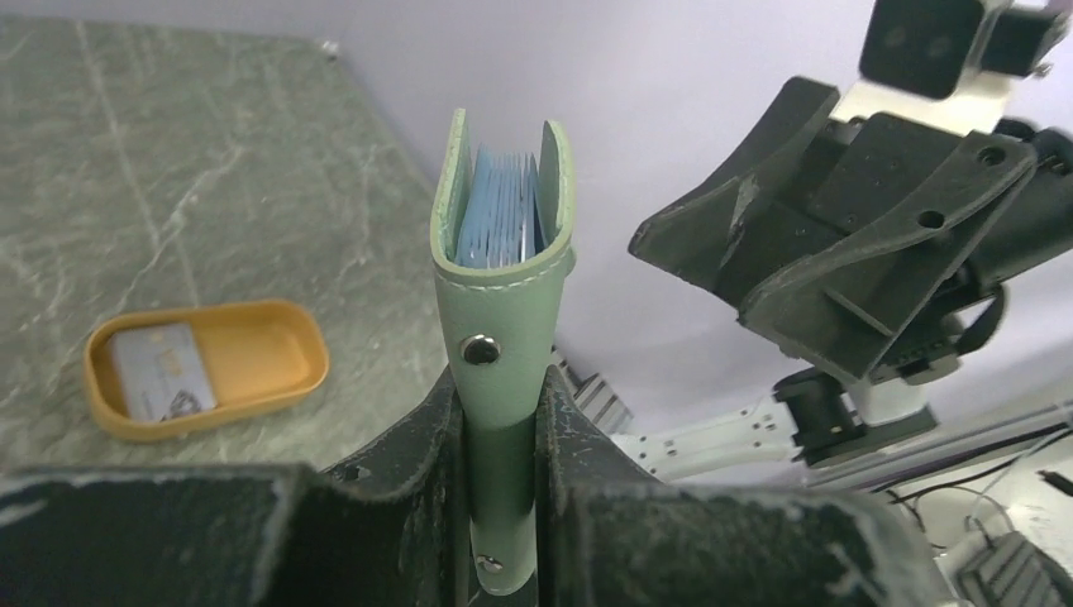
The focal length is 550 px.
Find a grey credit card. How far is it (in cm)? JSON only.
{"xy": [155, 350], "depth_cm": 46.2}
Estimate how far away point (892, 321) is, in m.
0.199
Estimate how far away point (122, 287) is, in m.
0.497
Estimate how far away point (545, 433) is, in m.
0.094
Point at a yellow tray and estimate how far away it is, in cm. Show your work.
Location: (258, 338)
Endpoints: (194, 309), (217, 425)
Span in the image = sqrt((217 - 194)^2 + (425 - 309)^2) = 118 px
True span ≈ 11.0 cm
Distance from the camera = focal length * true span / span in the image = 550 * 11.0 / 118 = 51.3 cm
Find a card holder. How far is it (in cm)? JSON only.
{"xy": [497, 283], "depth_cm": 8.6}
